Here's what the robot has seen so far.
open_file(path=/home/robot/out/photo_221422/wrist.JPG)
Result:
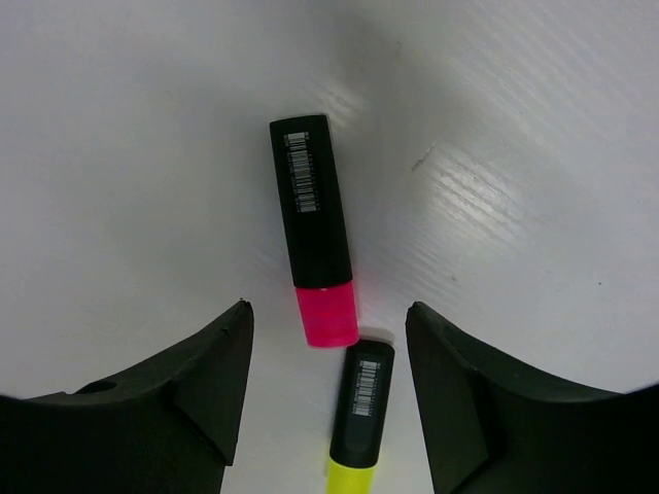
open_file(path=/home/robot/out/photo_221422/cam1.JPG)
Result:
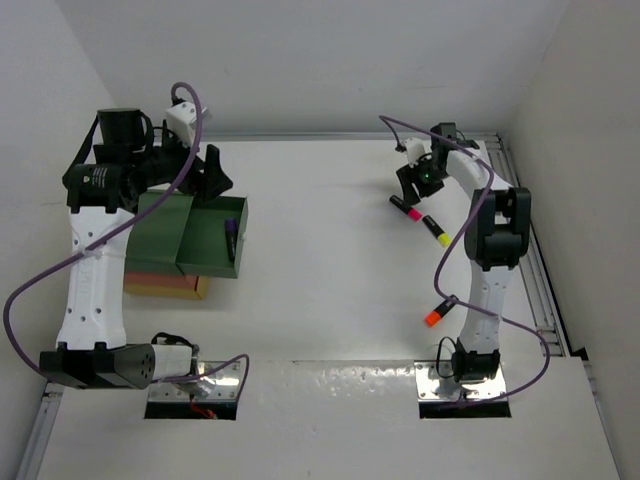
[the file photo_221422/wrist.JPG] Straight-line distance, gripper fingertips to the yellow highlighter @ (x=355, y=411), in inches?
3.5 inches
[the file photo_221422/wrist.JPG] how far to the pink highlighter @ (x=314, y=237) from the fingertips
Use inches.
1.5 inches
